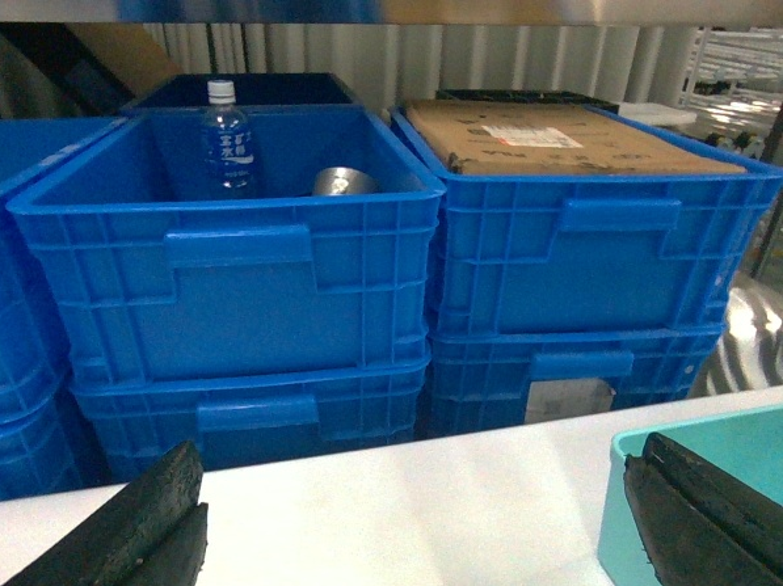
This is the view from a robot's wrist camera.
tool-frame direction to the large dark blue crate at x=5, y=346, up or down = down
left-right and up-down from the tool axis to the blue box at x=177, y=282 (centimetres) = 15.5 to the left, 10.4 down
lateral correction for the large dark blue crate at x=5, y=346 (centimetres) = 27.1 to the left
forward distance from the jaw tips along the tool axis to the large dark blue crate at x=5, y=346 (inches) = 9.7
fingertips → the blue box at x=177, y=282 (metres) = 0.343
